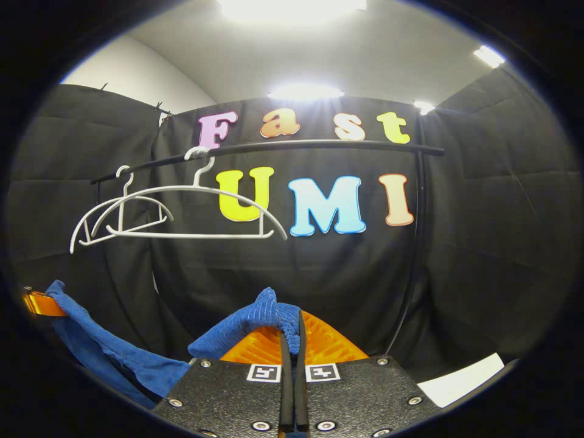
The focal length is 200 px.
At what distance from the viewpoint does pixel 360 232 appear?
0.868 meters

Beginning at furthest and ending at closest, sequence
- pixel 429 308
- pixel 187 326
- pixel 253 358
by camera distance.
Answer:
pixel 187 326
pixel 429 308
pixel 253 358

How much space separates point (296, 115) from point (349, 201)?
635 mm

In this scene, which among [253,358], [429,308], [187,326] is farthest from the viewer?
[187,326]

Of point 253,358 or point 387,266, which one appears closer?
point 253,358

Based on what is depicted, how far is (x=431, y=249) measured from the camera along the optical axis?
2.458ft

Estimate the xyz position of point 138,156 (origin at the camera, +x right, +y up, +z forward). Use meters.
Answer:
(-1.037, 0.491, 0.942)

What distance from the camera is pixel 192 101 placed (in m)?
1.980

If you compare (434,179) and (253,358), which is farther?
(434,179)

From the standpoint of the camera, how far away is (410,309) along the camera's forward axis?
83.9 cm

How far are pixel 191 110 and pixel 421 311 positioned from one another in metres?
2.082

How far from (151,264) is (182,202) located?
54.4 centimetres

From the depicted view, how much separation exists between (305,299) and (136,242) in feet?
3.635

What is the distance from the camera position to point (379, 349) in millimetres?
889

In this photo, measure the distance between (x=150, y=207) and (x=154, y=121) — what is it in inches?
29.14

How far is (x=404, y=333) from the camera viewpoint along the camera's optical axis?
2.796 feet

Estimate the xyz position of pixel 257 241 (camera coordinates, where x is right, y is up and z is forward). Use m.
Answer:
(-0.170, -0.122, 0.933)

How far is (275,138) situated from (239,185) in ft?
1.151

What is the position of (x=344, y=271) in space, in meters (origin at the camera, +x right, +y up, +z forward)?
(0.246, -0.281, 0.868)

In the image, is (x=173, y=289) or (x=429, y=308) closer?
(x=429, y=308)

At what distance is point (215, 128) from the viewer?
1.028 metres

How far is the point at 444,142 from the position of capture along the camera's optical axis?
0.680 metres

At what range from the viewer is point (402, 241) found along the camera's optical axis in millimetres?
838
